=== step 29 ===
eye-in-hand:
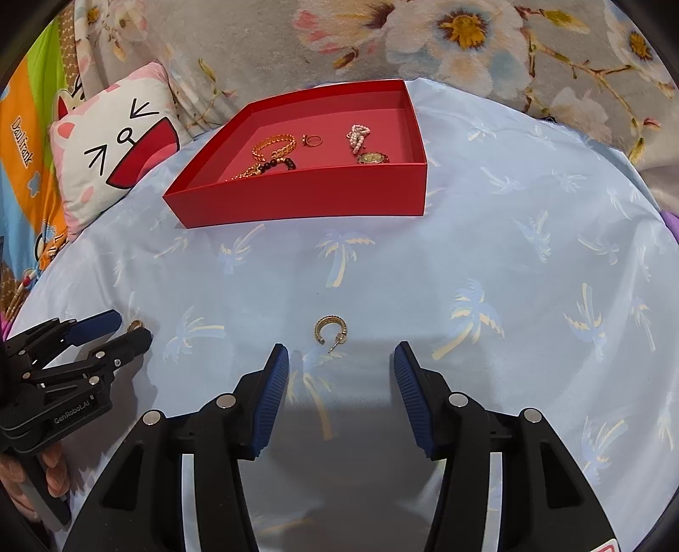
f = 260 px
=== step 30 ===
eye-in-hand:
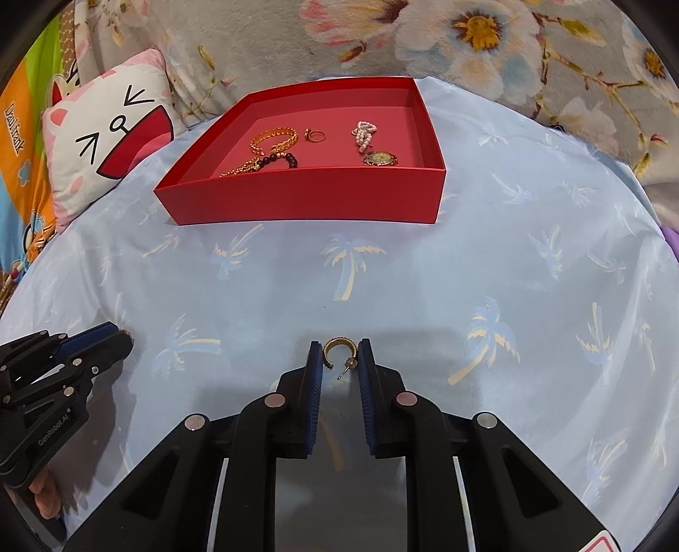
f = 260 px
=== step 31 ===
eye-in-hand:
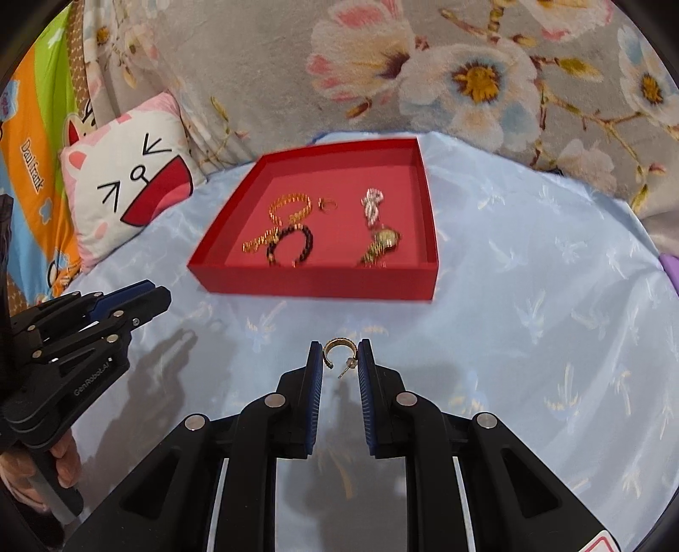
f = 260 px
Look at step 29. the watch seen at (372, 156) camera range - 23cm
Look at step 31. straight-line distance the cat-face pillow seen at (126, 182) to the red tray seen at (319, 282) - 51cm
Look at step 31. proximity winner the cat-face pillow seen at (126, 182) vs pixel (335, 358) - Pixel (335, 358)
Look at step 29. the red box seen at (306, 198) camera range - 20cm
